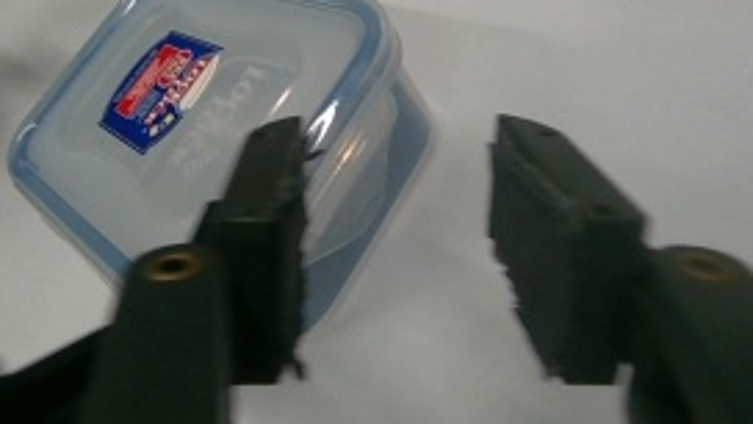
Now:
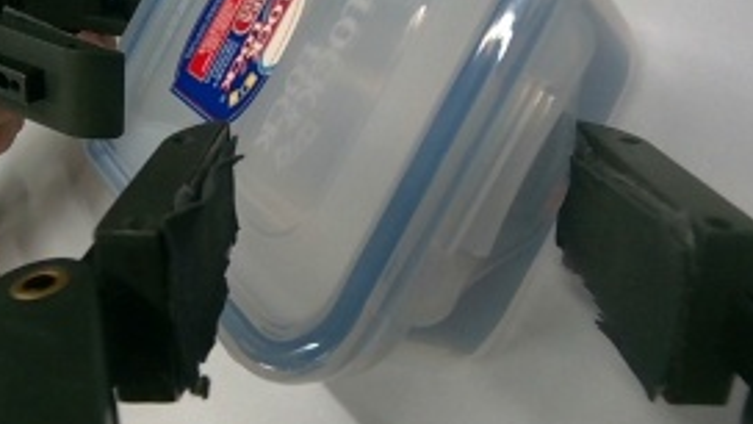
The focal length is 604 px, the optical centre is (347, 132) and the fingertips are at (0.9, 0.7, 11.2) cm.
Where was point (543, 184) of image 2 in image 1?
[361, 207]
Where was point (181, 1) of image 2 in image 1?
[111, 60]
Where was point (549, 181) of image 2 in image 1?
[366, 205]
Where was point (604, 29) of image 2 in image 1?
[409, 104]
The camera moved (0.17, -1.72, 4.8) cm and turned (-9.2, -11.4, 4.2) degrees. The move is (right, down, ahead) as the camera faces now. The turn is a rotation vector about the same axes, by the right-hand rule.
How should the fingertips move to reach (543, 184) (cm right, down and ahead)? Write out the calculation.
Match in image 1: (361, 207)
Lens distortion: small
Corrected for the turn = (361, 207) rotated by (9.2, 11.4, -4.2) degrees = (485, 104)
Parallax in y = 104 - 184 = -80 px
Pixels from centre = 104 - 132 = -28 px
Depth = (focal length * move down - pixels from centre * move ahead) / parallax = (604 * (-1.72) - (-28) * 4.8) / (-80) = (-1038.88 - (-134.4)) / (-80) = -904.48 / (-80) = 11.3 cm
Right of the camera = (x - centre x) * depth / focal length = (543 - 347) * 11.3 / 604 = 3.7 cm
Down from the camera = (y - centre y) * depth / focal length = (184 - 132) * 11.3 / 604 = 1.0 cm
From the fingertips = (right, down, depth) - fingertips = (3.7, 1.0, 11.3) - (0.9, 0.7, 11.2) = (2.8, 0.3, 0.1) cm
Between the fingers? maybe
